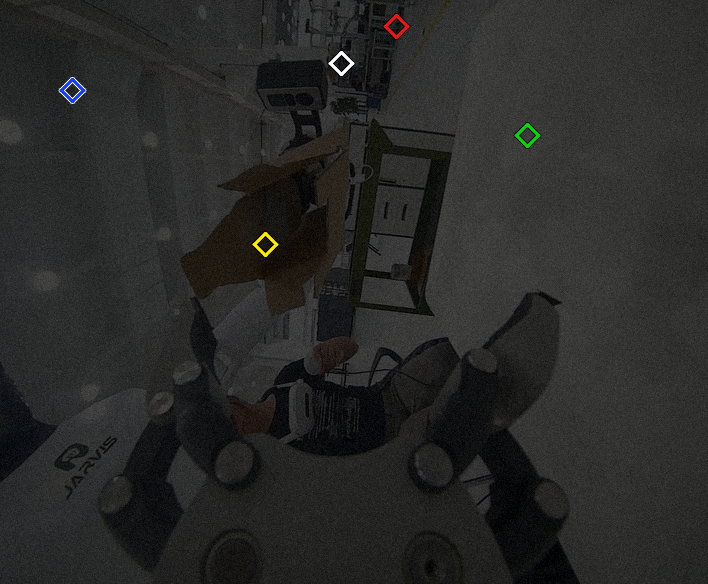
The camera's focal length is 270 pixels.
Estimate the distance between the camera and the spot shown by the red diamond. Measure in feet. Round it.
The spot shown by the red diamond is at a depth of 13 ft.
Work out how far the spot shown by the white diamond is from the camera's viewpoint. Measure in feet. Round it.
The range from the camera to the spot shown by the white diamond is 15 ft.
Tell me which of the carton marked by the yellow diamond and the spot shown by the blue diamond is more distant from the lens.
Given the carton marked by the yellow diamond and the spot shown by the blue diamond, the farther one from the lens is the spot shown by the blue diamond.
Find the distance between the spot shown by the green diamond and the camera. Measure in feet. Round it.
The distance between the lens and the spot shown by the green diamond is 1 ft.
